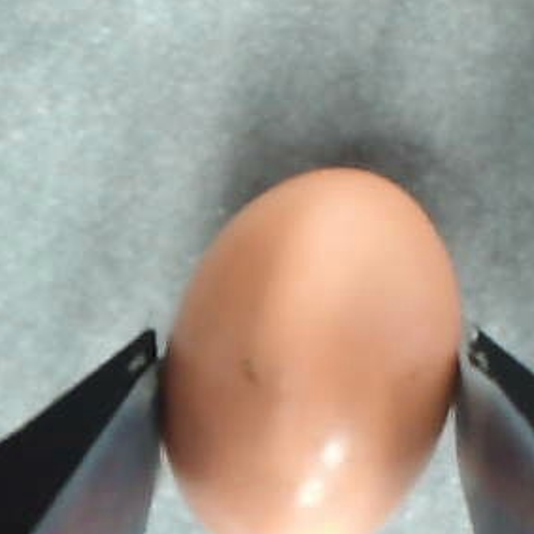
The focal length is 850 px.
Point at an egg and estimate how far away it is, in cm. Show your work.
Position in the image: (308, 374)
Edge pixels: (175, 322), (445, 412)
Span in pixels = √((445 - 175)² + (412 - 322)²) = 285 px
Actual span ≈ 3.9 cm
Depth = focal length × actual span / span in pixels = 850 × 3.9 / 285 = 11.6 cm
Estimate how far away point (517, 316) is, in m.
0.149
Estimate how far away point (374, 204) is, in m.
0.121
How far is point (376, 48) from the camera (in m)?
0.150
